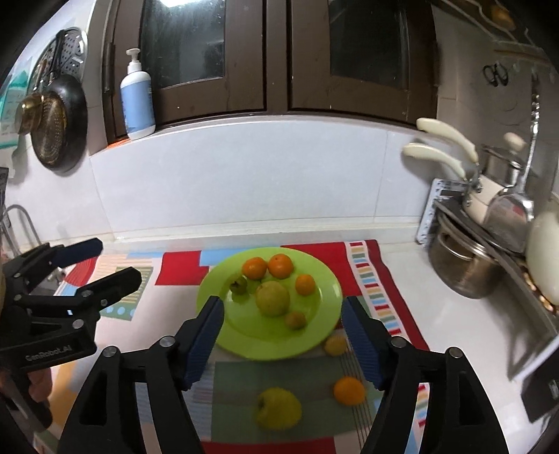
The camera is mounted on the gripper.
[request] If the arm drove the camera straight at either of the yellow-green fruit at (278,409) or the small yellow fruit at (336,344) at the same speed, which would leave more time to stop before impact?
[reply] the small yellow fruit
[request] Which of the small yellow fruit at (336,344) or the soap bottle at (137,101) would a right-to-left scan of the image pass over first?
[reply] the small yellow fruit
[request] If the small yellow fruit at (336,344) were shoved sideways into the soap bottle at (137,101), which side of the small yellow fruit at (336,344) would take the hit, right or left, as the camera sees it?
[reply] left
